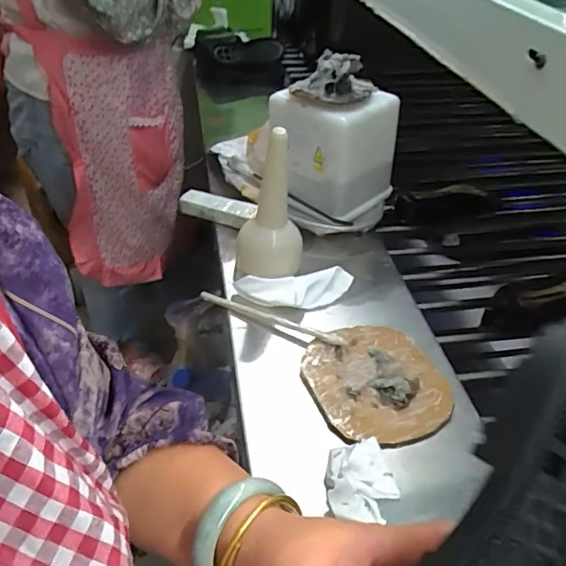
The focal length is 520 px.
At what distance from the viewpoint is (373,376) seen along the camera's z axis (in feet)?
1.829

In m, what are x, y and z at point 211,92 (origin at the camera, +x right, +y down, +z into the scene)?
(-0.196, -0.520, 1.425)

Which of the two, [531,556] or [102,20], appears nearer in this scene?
[531,556]

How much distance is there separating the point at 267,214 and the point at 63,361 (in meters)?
0.432

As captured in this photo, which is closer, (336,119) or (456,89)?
(456,89)

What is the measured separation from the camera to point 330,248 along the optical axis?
0.785m

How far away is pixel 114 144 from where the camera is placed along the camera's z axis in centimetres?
100.2

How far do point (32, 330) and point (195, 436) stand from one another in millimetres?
138

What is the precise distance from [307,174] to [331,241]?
0.106m

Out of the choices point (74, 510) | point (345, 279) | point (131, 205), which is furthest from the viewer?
point (131, 205)

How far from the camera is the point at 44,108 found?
3.096ft

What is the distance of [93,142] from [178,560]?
0.840 metres

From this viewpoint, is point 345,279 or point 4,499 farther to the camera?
point 345,279

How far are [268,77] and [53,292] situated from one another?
1.237m

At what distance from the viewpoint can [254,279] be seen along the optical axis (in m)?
0.654

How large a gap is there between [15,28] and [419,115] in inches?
28.37

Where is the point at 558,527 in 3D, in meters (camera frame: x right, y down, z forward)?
(0.109, 0.096, 0.206)

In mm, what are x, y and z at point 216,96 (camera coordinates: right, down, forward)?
(-181, -509, 1423)

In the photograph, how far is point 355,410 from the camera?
1.732 ft

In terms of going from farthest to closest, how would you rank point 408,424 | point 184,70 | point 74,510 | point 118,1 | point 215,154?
point 184,70
point 215,154
point 118,1
point 408,424
point 74,510

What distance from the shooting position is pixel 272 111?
2.562 feet

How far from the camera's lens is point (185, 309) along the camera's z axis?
3.850 feet

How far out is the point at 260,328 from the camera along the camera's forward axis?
2.058 feet
